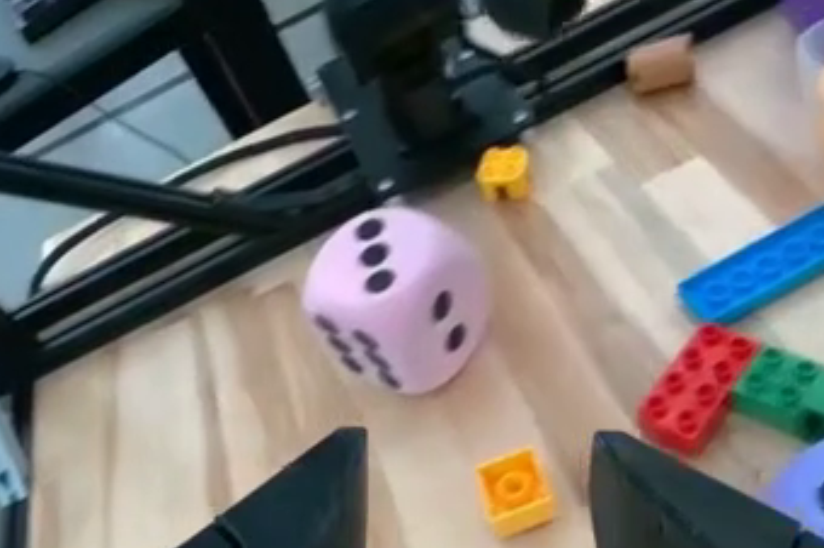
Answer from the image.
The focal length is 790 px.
the pink die at pixel [393, 282] to the red block at pixel [684, 408] dist - 15.8 centimetres
the small yellow block at pixel [512, 483] - width - 3.2 centimetres
grip width for the pink die - 10.4 centimetres
